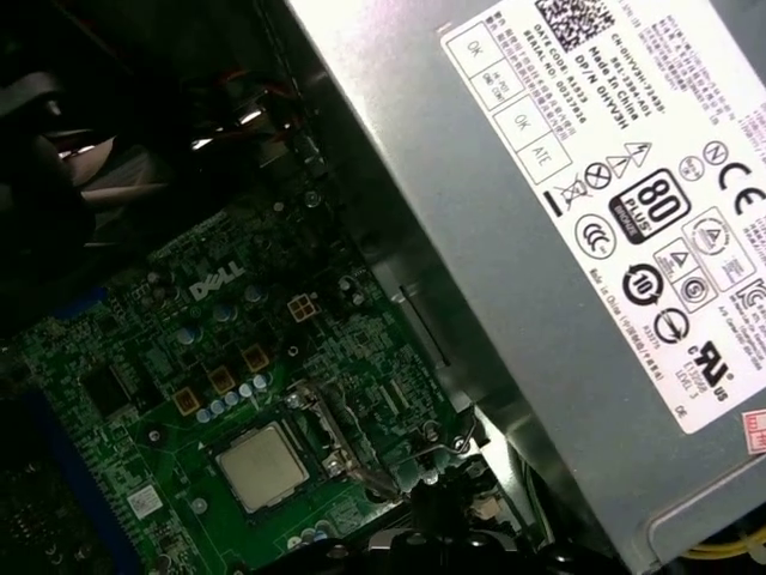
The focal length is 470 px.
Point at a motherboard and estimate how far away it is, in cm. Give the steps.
Position in the image: (241, 389)
Opposite edges: (94, 484), (394, 307)
Size in pixels = √((394 - 94)² + (484 - 307)²) = 348 px
True size ≈ 16.2 cm
Distance = focal length × true size / size in pixels = 470 × 16.2 / 348 = 21.9 cm
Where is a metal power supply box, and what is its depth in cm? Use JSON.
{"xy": [548, 161], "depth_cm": 7.9}
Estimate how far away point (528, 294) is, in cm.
7.8
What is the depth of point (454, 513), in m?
0.120
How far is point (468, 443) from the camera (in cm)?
22.1
